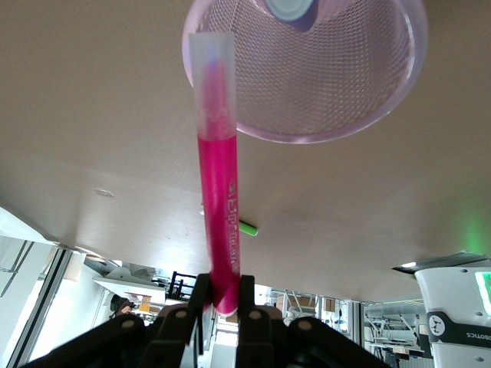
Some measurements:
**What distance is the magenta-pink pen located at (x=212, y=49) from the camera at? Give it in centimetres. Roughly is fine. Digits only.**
9

